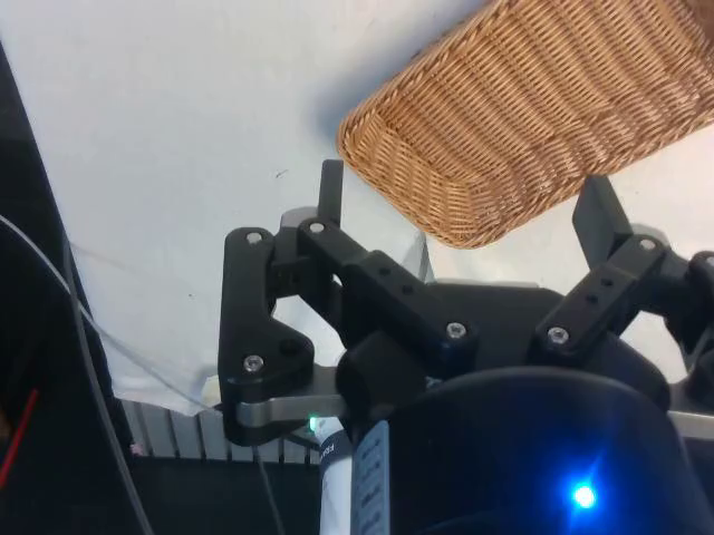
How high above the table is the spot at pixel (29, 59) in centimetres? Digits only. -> 0.0
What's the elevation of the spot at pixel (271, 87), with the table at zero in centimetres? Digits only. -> 0.0
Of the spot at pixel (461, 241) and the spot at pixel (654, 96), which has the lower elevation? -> spot at pixel (654, 96)
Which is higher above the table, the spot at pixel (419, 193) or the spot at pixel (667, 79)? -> spot at pixel (419, 193)
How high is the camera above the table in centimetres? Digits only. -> 52.5
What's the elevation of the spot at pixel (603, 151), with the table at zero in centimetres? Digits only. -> 3.6
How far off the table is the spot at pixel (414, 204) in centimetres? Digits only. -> 5.5
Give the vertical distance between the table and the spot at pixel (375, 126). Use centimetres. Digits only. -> 2.7
